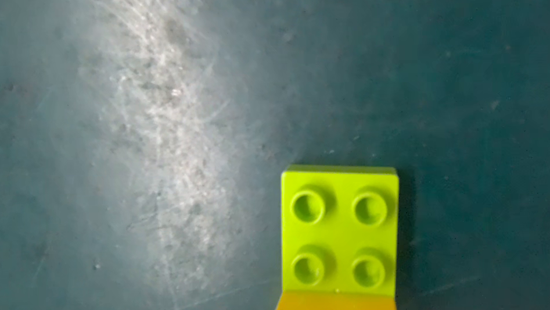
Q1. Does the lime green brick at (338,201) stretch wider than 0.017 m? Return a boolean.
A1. True

